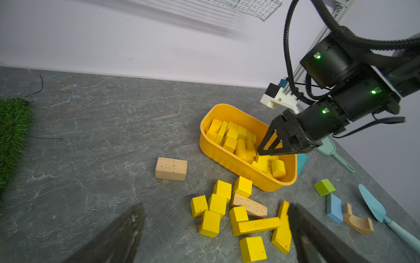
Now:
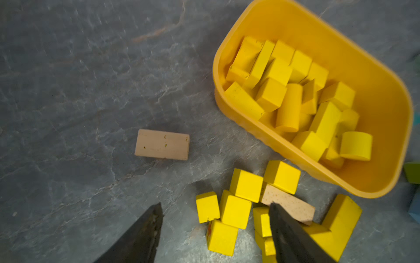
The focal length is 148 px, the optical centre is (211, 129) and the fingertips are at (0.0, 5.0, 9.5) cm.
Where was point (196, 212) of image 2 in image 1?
[191, 213]
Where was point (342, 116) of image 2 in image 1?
[269, 157]
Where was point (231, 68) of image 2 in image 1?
[207, 131]
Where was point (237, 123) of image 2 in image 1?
[213, 159]
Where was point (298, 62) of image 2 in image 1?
[240, 130]
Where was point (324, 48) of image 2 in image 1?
[250, 124]
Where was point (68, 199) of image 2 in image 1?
[98, 205]
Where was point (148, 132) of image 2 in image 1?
[164, 158]
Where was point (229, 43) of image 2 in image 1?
[206, 119]
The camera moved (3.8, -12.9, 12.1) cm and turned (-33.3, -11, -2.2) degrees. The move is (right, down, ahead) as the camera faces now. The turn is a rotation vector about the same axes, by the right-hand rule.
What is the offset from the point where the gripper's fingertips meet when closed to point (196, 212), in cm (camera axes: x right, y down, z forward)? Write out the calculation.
In image 1: (191, 213)
Lens distortion: small
Corrected for the turn = (191, 213) rotated by (33.3, 11, 2.2) degrees = (220, 119)
Shift in y = 119 - 212 = -93 px
Pixels from centre = 119 - 129 = -10 px
Depth = (focal length · move down - pixels from centre · move ahead) / shift = (148 · (-12.9) - (-10) · 12.1) / (-93) = (-1909.2 - (-121)) / (-93) = -1788.2 / (-93) = 19.2 cm
Right of the camera ≈ -2.0 cm
Down from the camera ≈ 10.0 cm
Offset = (right, down, depth) - fingertips = (-2.0, 10.0, 19.2) - (0.0, 5.0, 9.5) = (-2.0, 5.0, 9.7) cm
If I closed now, would that point be between the fingertips? no
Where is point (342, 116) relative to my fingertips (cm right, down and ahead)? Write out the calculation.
In image 1: (269, 157)
Lens distortion: small, but non-square pixels can throw off triangulation
Depth by eye ≈ 22.4 cm
Right of the camera ≈ 19.8 cm
Down from the camera ≈ -1.8 cm
Offset = (right, down, depth) - fingertips = (19.8, -1.8, 22.4) - (0.0, 5.0, 9.5) = (19.8, -6.8, 12.9) cm
If I closed now, would that point be between the fingertips? no
